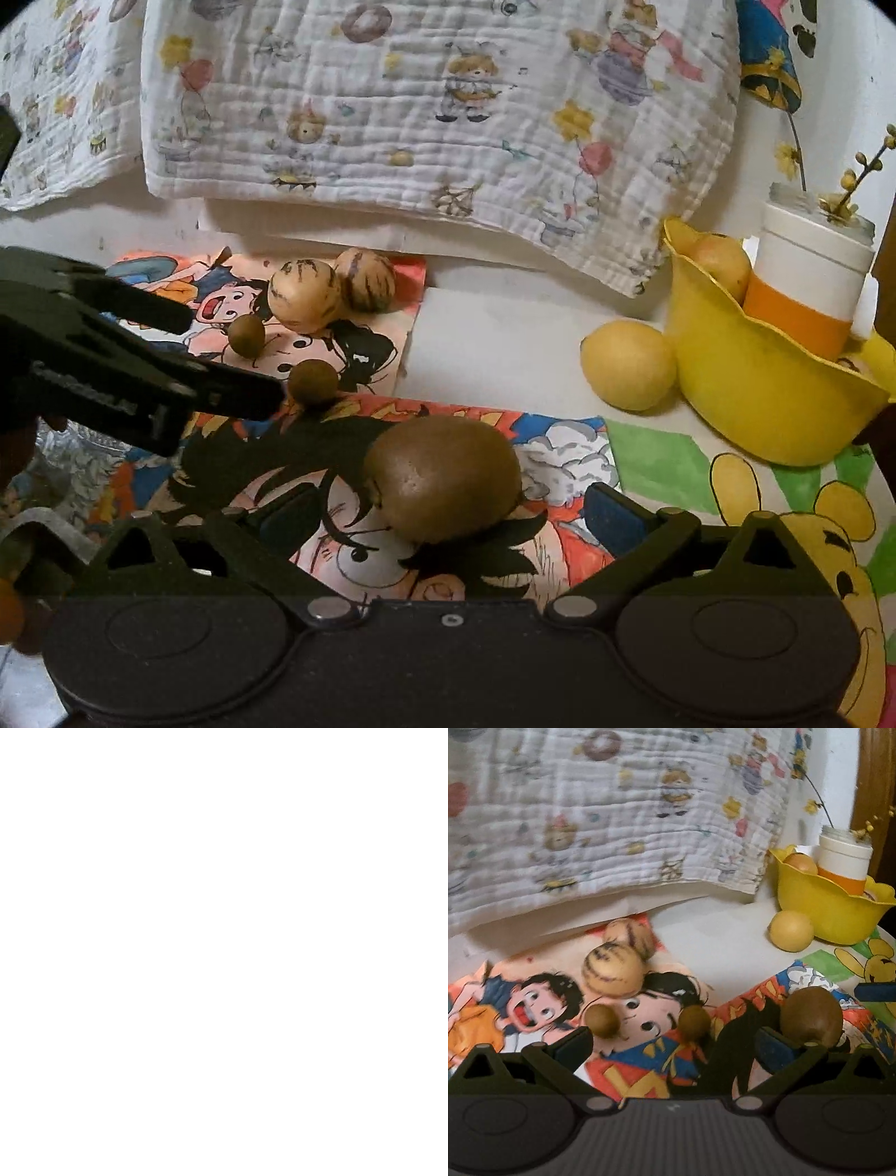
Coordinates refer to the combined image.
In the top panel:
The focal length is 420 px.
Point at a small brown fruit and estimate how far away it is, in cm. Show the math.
Location: (313, 382)
Opposite edges: (310, 359), (315, 407)
Span in pixels = √((315 - 310)² + (407 - 359)²) = 48 px
True span ≈ 2.7 cm
Distance from the camera = focal length × true span / span in pixels = 420 × 2.7 / 48 = 23.6 cm
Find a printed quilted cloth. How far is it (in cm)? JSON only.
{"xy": [425, 123], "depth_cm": 25.4}
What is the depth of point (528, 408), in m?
0.247
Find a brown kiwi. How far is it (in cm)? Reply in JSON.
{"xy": [442, 476], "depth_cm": 15.1}
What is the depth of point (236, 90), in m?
0.221
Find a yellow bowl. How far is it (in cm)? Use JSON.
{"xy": [755, 414], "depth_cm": 19.4}
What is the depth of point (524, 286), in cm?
34.6
